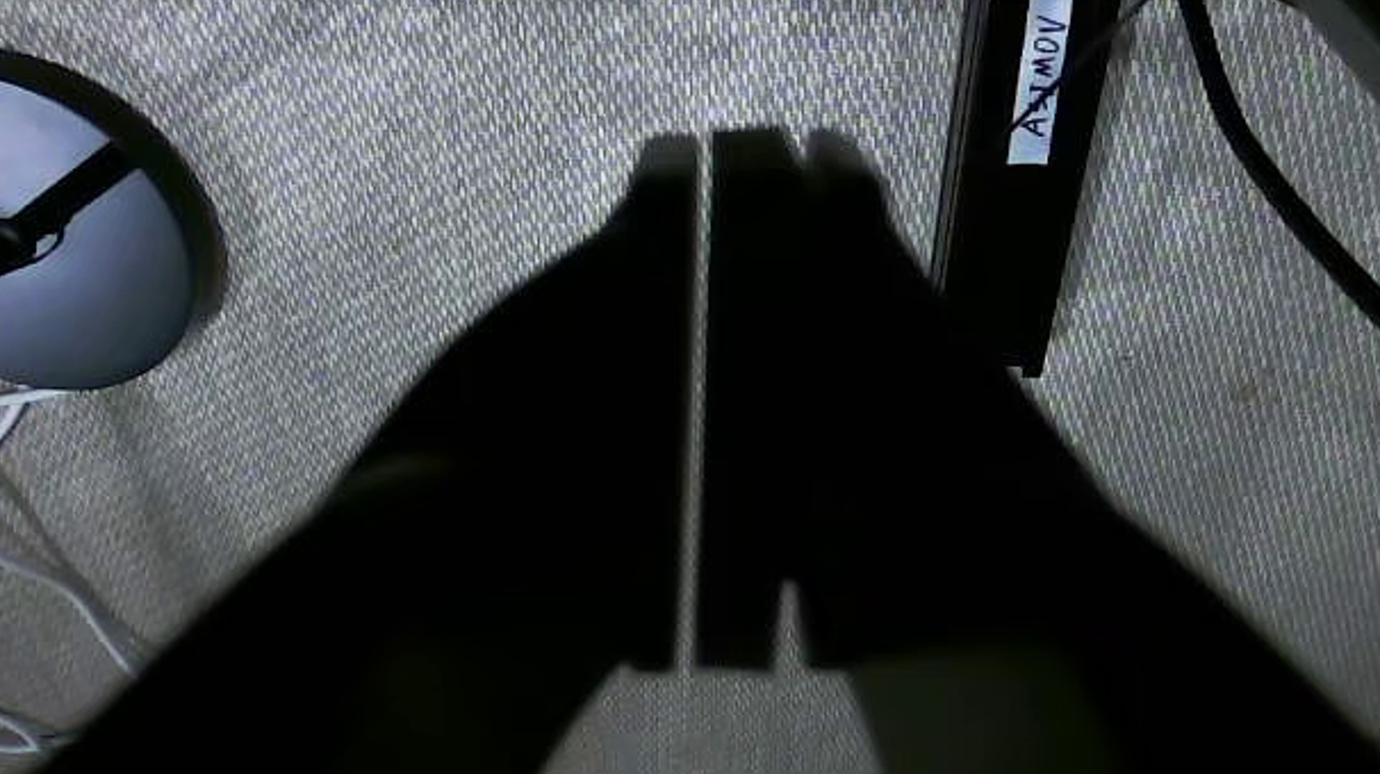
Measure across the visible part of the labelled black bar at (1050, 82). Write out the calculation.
Actual size ~ 10.8 cm
Opposite edges: (956, 64), (1103, 93)
Size in the image = sqrt((1103 - 956)**2 + (93 - 64)**2) = 150 px
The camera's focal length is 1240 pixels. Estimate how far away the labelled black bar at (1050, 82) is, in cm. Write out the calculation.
Distance from the camera = focal length * actual size / size in the image = 1240 * 10.8 / 150 = 89.3 cm
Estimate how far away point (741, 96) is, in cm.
100.2
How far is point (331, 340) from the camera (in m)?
1.171
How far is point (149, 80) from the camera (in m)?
1.018
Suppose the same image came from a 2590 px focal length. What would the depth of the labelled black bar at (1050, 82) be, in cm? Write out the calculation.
Distance from the camera = focal length * actual size / size in the image = 2590 * 10.8 / 150 = 186.5 cm
